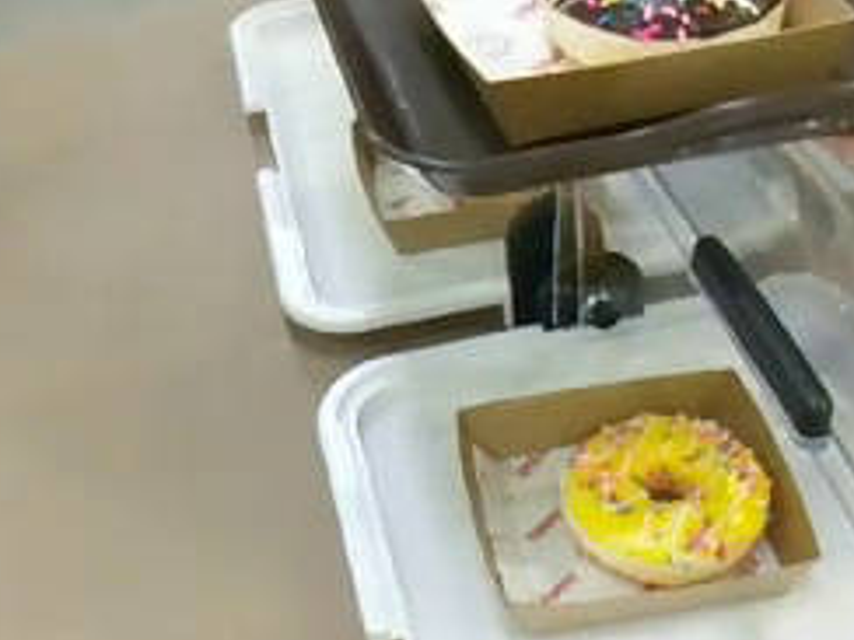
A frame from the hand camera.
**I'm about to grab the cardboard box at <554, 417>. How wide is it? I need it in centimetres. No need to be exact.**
15

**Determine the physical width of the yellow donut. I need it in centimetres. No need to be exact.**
9

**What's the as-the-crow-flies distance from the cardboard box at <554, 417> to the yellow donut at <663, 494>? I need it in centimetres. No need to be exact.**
8

